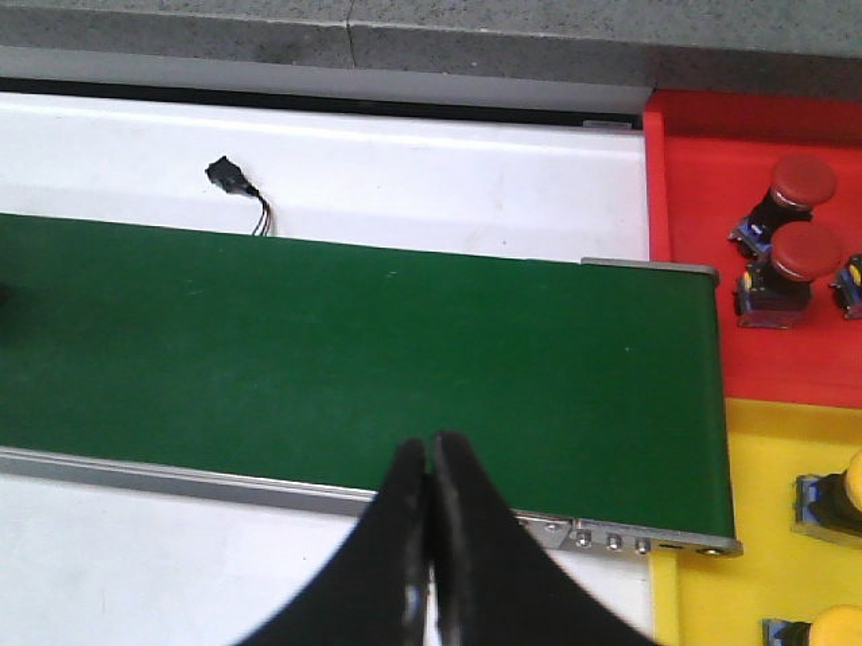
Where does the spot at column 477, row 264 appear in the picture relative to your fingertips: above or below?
The spot at column 477, row 264 appears above the fingertips in the picture.
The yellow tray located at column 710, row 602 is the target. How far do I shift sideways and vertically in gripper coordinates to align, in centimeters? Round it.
Go 15 centimeters to the right and 20 centimeters down.
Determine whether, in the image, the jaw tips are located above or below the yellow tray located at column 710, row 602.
The jaw tips appear above the yellow tray located at column 710, row 602 in the image.
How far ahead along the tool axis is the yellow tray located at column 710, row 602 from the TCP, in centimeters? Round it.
Estimated 18 centimeters.
